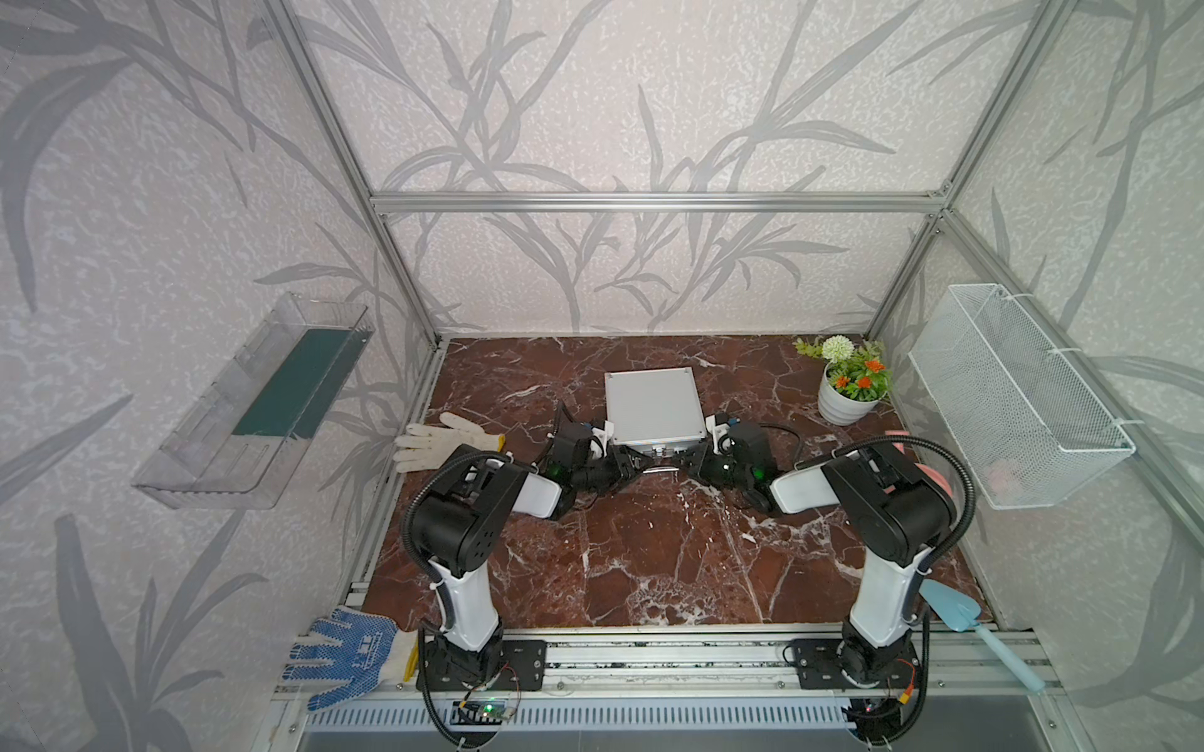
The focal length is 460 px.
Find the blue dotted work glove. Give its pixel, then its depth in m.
(356, 650), 0.765 m
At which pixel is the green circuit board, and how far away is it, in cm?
(496, 710), 71.2 cm
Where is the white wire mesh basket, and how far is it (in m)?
(1044, 445), 0.619 m
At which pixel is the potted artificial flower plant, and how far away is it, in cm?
(856, 379), 94.2 cm
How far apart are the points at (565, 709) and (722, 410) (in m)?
0.650
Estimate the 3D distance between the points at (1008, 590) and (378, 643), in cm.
111.1
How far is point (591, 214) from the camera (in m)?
1.012
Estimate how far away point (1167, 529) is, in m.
0.591
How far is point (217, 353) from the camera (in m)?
0.637
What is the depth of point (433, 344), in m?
1.249
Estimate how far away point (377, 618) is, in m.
0.789
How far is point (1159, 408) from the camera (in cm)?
60.0
